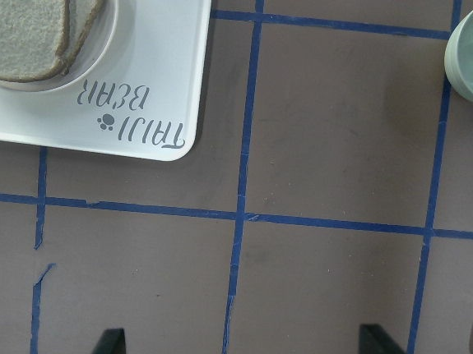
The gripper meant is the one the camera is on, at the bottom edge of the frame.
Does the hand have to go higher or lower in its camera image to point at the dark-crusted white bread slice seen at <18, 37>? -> up
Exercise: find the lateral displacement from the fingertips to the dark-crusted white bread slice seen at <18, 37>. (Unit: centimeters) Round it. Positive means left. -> 23
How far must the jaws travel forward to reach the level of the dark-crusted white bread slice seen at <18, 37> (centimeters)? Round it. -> 28
